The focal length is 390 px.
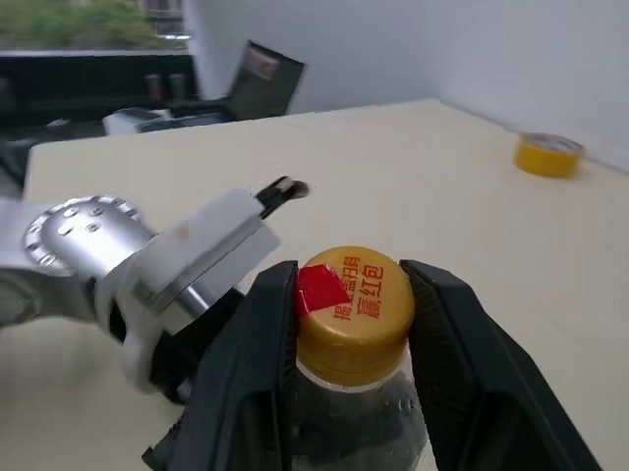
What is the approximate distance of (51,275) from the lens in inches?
7.07

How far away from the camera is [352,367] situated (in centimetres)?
8.2

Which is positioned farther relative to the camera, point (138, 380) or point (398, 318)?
point (138, 380)

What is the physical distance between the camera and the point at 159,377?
0.17m

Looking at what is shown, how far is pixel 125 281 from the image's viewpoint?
13.2cm

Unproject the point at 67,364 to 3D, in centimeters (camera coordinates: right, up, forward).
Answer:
(-16.4, -8.7, 25.9)

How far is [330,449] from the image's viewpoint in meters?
0.10

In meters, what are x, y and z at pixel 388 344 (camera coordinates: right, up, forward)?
(0.016, -0.023, 0.080)

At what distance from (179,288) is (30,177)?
46.4cm

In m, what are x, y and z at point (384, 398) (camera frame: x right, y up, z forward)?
(0.019, -0.041, 0.098)

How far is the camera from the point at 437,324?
7.5cm

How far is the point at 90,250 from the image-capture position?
184 millimetres

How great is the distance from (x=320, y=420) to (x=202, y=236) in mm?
65

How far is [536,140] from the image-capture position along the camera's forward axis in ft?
1.86

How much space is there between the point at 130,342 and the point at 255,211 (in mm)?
76

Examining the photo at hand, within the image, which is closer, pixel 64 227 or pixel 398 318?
pixel 398 318

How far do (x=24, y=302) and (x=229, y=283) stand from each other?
133 millimetres

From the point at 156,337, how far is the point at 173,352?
1.2 centimetres

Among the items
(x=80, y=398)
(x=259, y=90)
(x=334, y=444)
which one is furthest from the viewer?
(x=259, y=90)

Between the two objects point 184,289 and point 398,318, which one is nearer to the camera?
point 398,318

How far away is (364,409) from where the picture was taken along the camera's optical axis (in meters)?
0.10

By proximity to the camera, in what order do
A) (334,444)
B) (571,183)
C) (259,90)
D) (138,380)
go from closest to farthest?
(334,444) < (138,380) < (571,183) < (259,90)
